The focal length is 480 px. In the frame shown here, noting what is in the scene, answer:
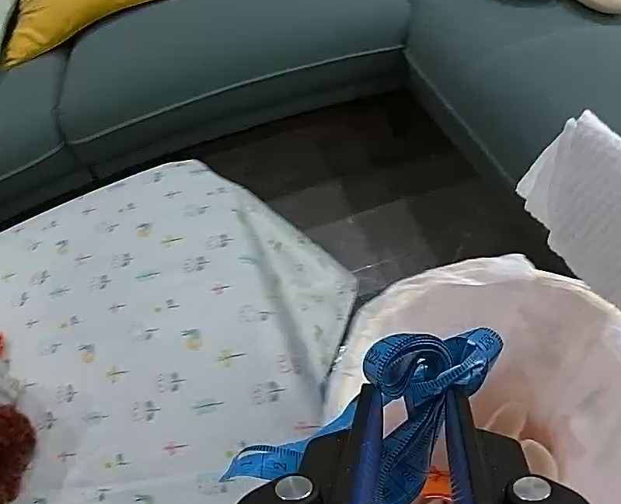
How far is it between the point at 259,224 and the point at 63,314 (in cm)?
21.5

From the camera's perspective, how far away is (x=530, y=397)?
0.416m

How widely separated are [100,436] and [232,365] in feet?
0.393

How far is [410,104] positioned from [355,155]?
0.719 feet

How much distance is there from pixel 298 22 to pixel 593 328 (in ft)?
2.404

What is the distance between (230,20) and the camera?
0.805m

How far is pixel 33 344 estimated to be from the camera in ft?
1.232

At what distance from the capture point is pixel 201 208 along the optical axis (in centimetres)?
44.9

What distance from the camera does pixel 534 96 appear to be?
23.66 inches

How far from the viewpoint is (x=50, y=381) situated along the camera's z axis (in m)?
0.352

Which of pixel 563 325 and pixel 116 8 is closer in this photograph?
pixel 563 325

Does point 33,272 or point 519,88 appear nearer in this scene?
point 33,272

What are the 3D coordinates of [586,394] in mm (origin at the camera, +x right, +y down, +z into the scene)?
(235, 125, 351)

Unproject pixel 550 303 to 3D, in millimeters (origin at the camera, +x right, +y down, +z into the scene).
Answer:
(191, 41, 348)

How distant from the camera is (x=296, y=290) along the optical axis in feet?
1.751

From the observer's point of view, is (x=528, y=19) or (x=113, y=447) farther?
(x=528, y=19)

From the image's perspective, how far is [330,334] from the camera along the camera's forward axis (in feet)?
1.868
